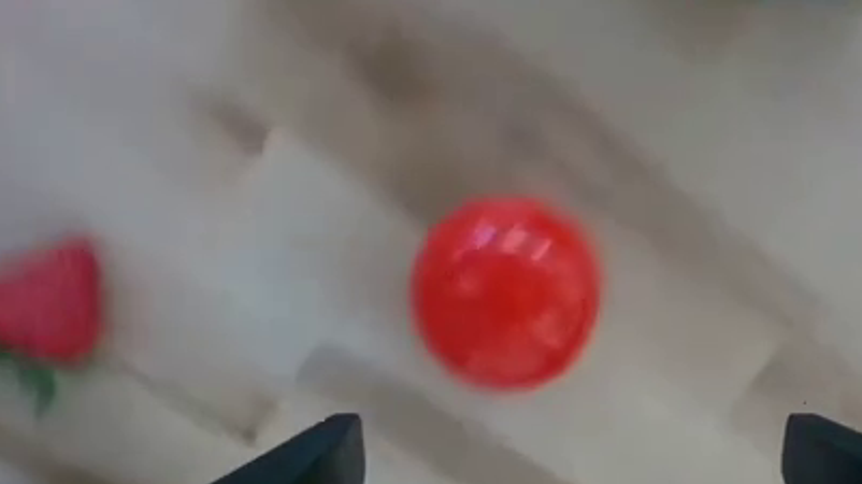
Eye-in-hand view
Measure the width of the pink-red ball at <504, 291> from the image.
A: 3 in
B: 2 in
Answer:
B
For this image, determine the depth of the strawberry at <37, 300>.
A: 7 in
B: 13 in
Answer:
A
